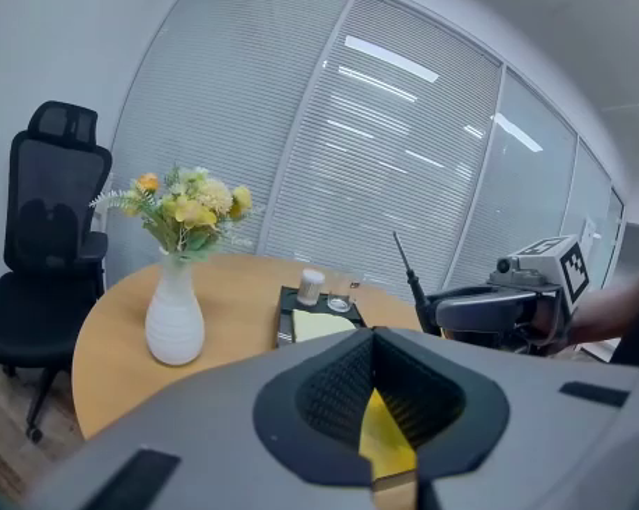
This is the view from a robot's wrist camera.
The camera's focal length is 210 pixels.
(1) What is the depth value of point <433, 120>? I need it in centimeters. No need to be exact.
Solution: Point <433, 120> lies at roughly 89 cm from the camera.
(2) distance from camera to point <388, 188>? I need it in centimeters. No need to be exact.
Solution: In this image, the depth of point <388, 188> is roughly 101 cm.
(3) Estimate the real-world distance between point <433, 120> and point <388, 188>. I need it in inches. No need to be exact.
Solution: Taking depth into account, point <433, 120> and point <388, 188> are 19 in apart.
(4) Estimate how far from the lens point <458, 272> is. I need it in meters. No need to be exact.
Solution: Point <458, 272> has a depth from the camera of 1.16 m.
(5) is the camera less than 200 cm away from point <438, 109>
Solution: Yep
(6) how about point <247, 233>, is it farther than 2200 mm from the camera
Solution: Nope
